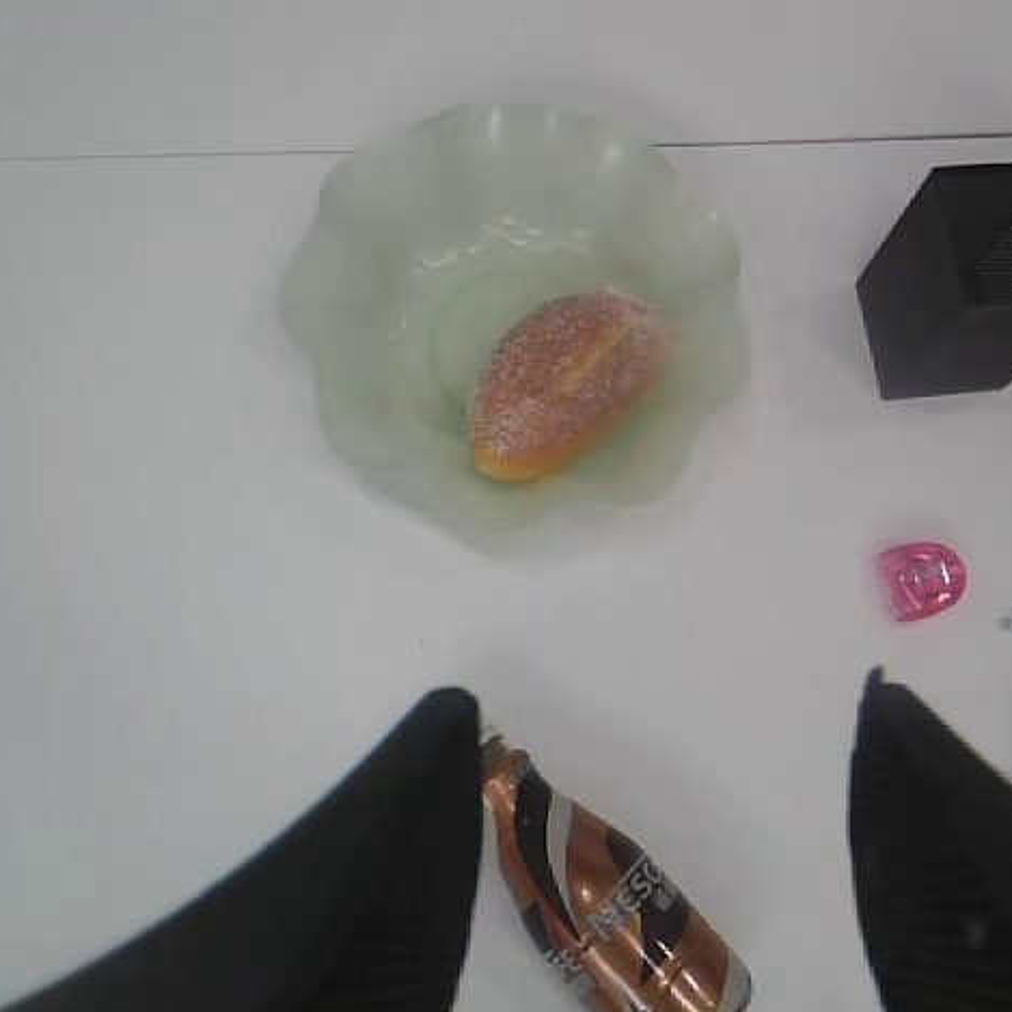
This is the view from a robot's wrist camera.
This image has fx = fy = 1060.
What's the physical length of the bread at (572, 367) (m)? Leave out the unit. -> 0.109
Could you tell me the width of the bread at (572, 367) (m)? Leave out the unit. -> 0.065
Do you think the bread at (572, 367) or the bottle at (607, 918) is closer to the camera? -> bottle
